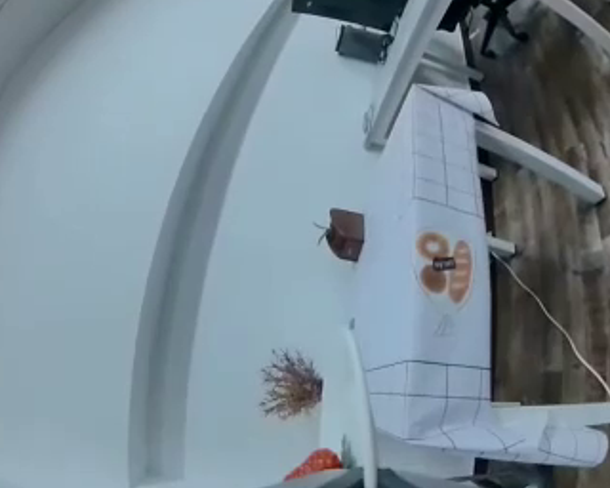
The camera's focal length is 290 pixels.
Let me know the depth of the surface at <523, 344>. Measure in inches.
~34.6 inches

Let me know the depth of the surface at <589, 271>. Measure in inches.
~26.2 inches

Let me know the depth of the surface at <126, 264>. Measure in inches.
~39.1 inches

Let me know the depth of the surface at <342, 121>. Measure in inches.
~58.7 inches

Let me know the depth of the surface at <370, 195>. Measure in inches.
~37.1 inches

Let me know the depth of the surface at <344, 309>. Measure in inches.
~43.4 inches

